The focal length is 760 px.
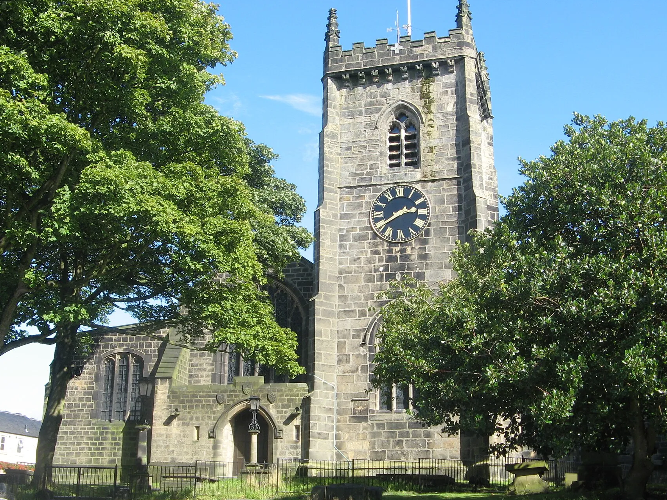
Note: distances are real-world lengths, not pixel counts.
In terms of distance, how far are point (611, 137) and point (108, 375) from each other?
23.1m

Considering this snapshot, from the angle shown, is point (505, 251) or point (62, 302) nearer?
point (505, 251)

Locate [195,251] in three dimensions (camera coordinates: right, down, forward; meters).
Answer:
(-3.43, 0.04, 18.89)

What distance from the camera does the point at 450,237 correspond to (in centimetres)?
2732

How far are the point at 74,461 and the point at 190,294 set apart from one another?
45.7 feet

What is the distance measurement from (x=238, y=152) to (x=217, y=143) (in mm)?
1223

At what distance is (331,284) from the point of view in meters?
27.4

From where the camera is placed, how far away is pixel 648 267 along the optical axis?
1322cm

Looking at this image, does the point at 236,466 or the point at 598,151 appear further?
the point at 236,466

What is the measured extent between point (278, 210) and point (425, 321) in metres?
18.3

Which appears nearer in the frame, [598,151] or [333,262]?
[598,151]

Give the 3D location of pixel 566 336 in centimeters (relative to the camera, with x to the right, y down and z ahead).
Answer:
(410, 152, 1338)

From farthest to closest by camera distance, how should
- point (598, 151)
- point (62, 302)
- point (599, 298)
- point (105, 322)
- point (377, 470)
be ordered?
point (105, 322) → point (377, 470) → point (62, 302) → point (598, 151) → point (599, 298)

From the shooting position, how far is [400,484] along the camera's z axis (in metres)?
20.4

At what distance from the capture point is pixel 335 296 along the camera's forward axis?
89.8ft

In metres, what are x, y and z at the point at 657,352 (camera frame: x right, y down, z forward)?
(5.23, 1.65, 12.29)

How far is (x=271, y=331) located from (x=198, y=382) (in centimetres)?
921

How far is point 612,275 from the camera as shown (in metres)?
13.2

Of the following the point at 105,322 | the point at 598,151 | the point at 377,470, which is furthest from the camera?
the point at 105,322

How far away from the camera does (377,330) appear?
87.2 feet

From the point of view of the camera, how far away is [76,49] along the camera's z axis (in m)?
18.5

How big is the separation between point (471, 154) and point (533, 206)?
39.9 feet

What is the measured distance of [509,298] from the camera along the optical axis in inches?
554
